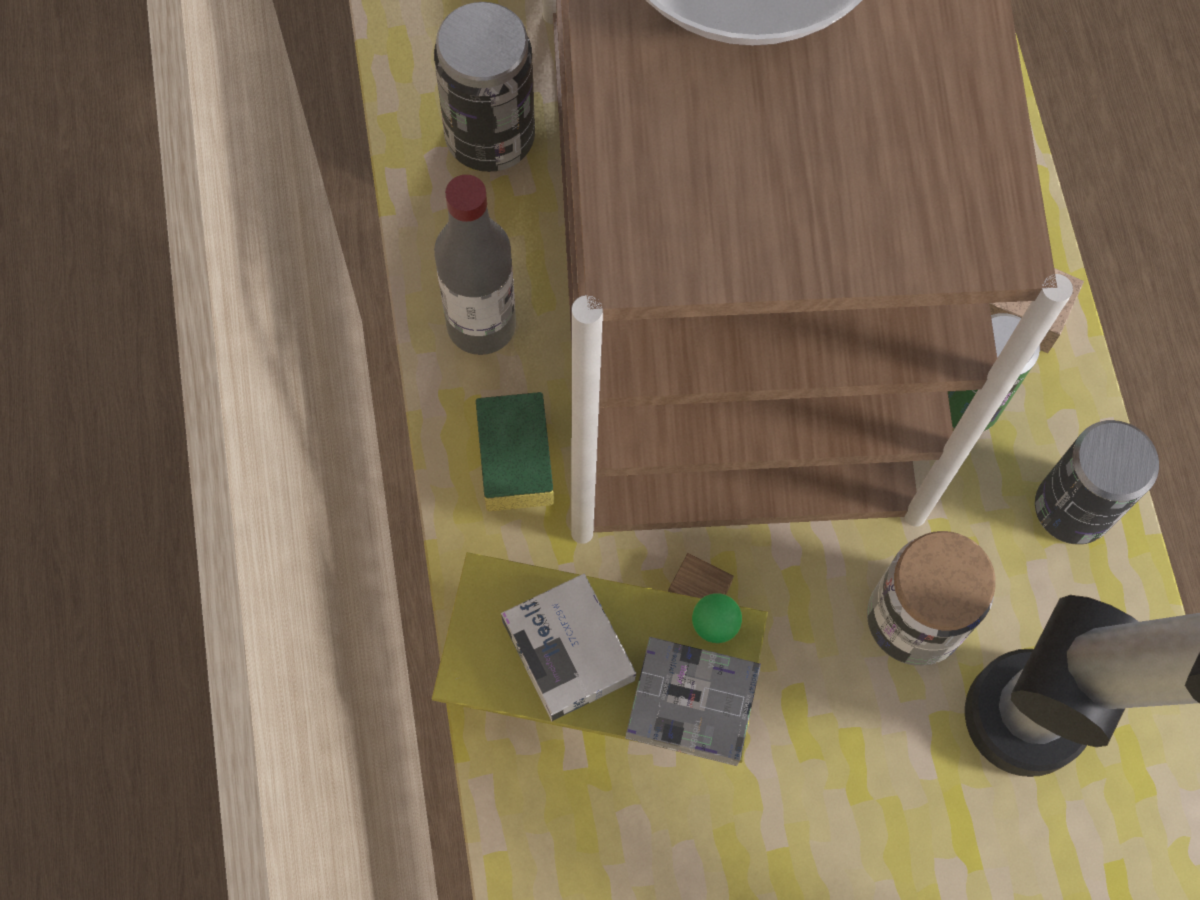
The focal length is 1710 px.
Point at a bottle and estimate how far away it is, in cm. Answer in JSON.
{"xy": [475, 271], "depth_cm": 131.2}
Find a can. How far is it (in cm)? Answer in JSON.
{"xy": [1096, 482], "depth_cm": 129.2}
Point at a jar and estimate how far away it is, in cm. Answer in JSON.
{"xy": [485, 86], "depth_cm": 138.1}
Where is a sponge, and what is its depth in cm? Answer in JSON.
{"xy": [514, 451], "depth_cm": 137.9}
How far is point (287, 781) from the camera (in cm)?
96.4
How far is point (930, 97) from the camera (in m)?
1.039
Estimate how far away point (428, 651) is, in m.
2.273
